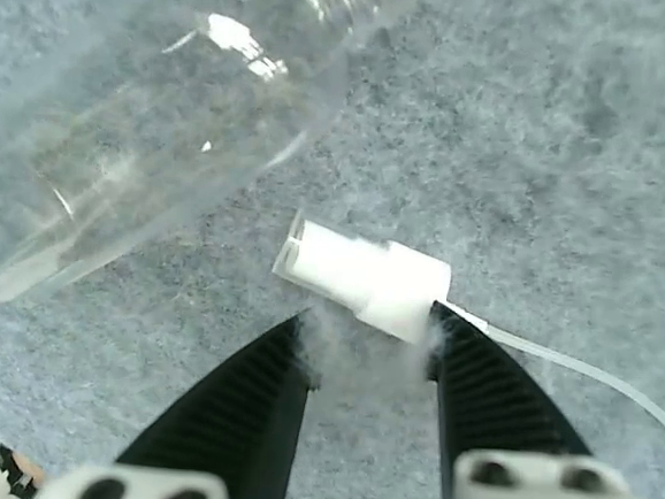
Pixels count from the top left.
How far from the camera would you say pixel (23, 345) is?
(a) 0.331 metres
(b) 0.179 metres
(b)
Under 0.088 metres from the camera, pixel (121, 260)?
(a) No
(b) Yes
(a)
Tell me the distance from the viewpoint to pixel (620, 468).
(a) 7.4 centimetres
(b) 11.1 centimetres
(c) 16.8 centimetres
(c)
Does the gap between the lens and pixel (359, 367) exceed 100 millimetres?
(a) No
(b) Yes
(b)
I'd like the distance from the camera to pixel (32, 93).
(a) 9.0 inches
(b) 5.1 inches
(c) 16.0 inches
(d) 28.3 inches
(b)
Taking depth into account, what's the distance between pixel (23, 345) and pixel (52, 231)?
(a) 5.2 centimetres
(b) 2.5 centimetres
(a)
